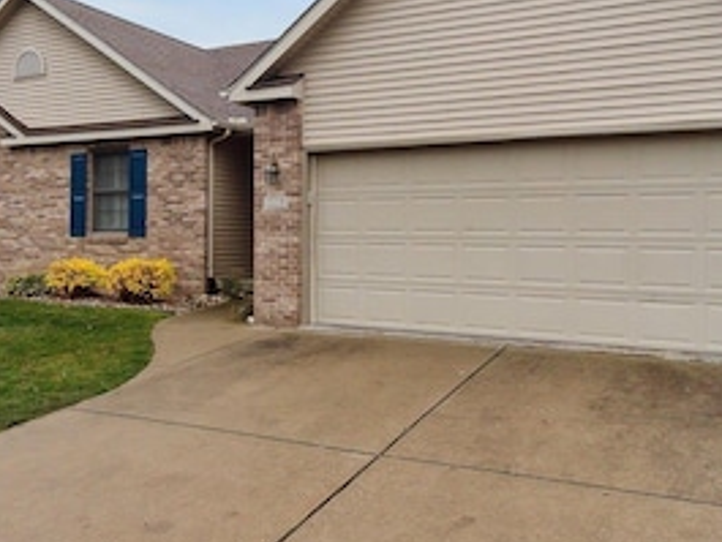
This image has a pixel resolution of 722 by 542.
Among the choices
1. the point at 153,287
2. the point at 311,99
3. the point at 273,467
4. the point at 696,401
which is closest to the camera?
the point at 273,467

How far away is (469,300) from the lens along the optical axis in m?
9.68

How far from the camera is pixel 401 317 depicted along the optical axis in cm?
1007

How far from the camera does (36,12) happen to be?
1440 cm

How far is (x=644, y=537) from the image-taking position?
14.1 ft

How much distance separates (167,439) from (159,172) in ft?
27.0

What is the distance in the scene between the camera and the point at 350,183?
33.8 ft

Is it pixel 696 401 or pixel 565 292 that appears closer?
pixel 696 401

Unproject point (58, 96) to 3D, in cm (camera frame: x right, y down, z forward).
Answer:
(-577, -333, 1433)

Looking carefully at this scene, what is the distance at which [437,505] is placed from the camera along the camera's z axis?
4.69 meters

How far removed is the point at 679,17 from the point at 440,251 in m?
3.63

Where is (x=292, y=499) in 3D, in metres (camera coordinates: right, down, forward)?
(-0.42, 1.34, 4.74)

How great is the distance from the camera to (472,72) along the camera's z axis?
9.40 m

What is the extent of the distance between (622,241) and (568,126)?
1383 millimetres

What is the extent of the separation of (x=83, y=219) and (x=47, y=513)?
401 inches

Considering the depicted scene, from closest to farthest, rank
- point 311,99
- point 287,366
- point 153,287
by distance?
point 287,366, point 311,99, point 153,287

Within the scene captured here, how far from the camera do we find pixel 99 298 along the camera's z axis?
516 inches

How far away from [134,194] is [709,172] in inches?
352

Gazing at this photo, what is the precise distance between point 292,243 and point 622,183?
408 cm

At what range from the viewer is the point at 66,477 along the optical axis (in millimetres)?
5105

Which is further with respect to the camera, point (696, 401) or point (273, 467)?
point (696, 401)

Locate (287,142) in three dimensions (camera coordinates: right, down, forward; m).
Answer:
(-1.02, -1.73, 10.43)

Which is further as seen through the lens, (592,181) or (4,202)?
(4,202)
